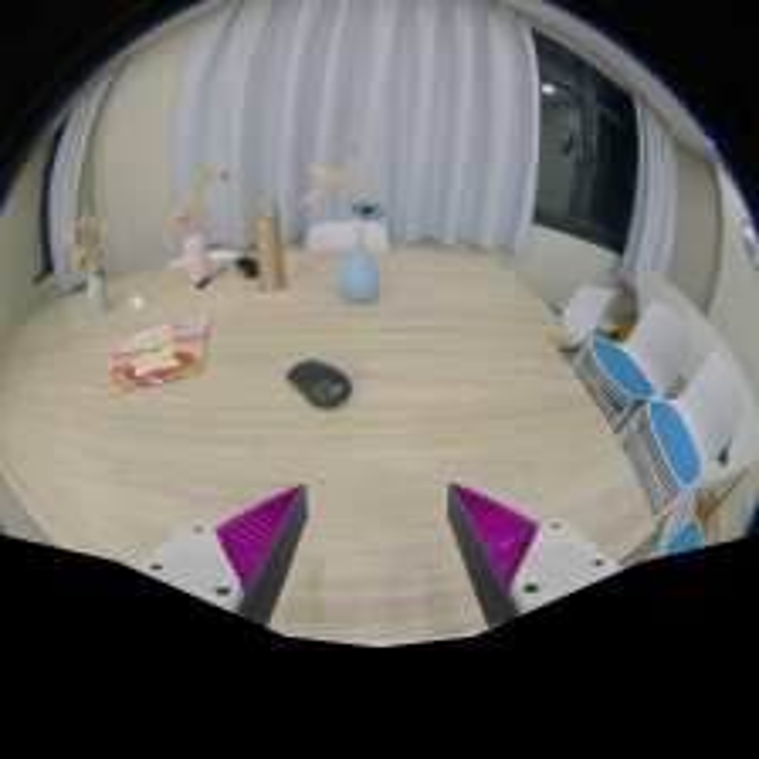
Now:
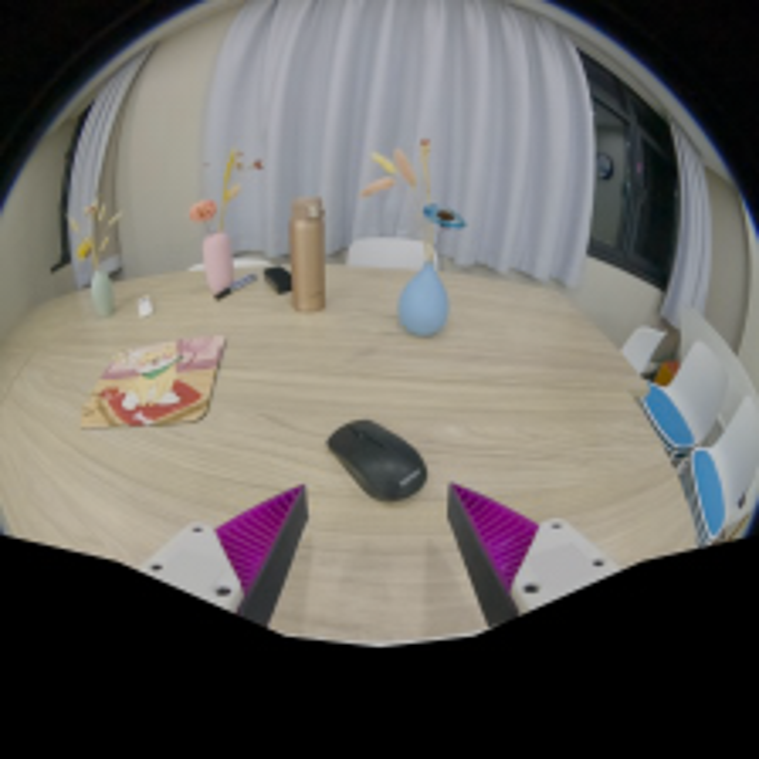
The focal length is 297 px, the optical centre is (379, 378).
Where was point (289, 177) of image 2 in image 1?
[252, 176]
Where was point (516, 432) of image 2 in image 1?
[427, 364]
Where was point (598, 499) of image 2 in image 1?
[497, 412]
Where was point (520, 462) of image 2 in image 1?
[426, 383]
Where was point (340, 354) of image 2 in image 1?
[296, 319]
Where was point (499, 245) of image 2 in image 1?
[444, 220]
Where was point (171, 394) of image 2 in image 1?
[173, 360]
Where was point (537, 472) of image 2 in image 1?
[440, 390]
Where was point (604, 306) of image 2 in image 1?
[555, 270]
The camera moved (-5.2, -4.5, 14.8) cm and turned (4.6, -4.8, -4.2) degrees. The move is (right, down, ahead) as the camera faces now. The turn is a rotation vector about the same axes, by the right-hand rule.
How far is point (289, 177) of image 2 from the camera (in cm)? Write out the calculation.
Match in image 1: (252, 176)
Lens distortion: too large to triangulate
Depth by eye ≈ 90.3 cm
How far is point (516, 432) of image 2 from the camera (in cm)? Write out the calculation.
Match in image 1: (427, 364)
Lens distortion: too large to triangulate
Depth by eye ≈ 34.3 cm
